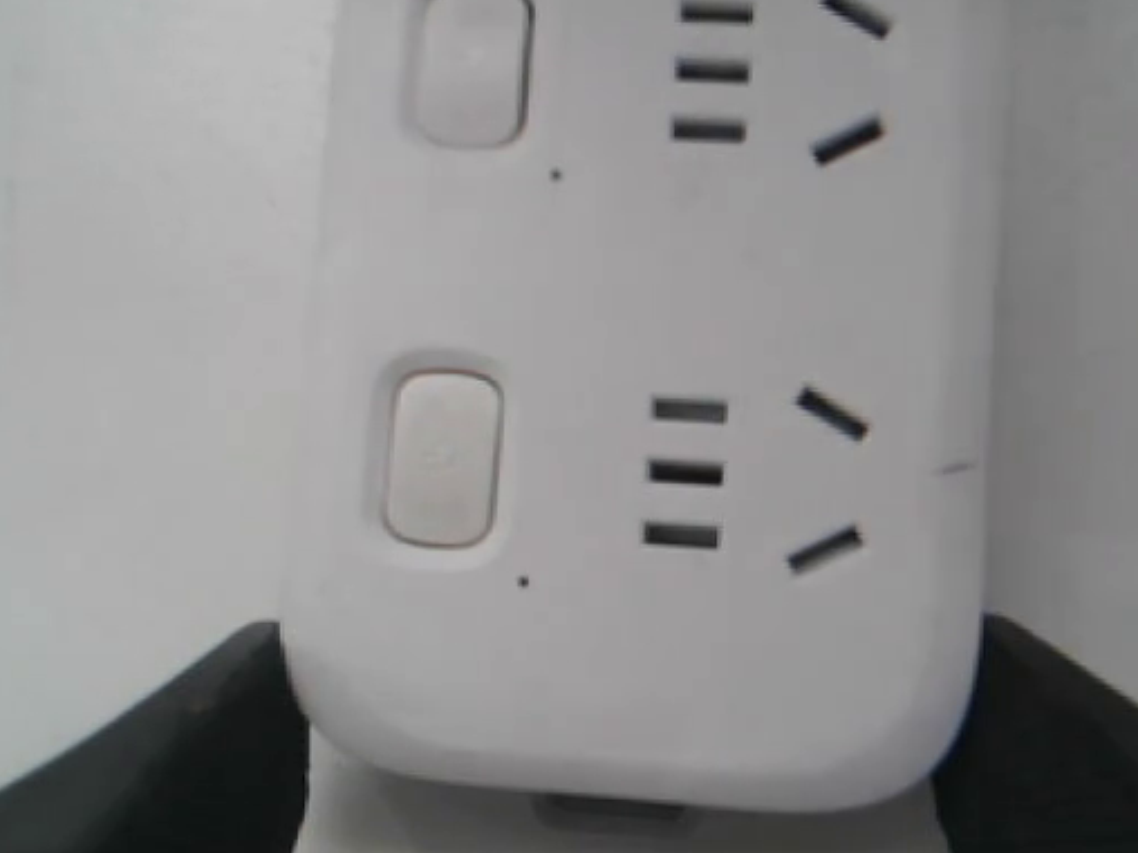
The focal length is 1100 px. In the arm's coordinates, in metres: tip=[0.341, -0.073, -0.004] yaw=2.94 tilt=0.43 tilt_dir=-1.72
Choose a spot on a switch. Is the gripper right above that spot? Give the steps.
Switch: at (478, 23)
Going straight down, the gripper lands at: (631, 743)
Gap right in the image: about -0.017 m
Gap up in the image: about 0.077 m
Image right, in the arm's axes = (cos(yaw), sin(yaw)) = (cos(2.94), sin(2.94)) = (-0.980, 0.200)
Image up, in the arm's axes = (-sin(yaw), cos(yaw)) = (-0.200, -0.980)
Move = gap right * image right + gap up * image up = -0.017 * (-0.980, 0.200) + 0.077 * (-0.200, -0.980) = (0.001, -0.079) m
New position = tip + move = (0.341, -0.073) + (0.001, -0.079) = (0.342, -0.152) m
Distance to move = sqrt(0.001^2 + (-0.079)^2) = 0.079 m
Lined up (within 0.02 m)? 0.079 >= 0.02, so no
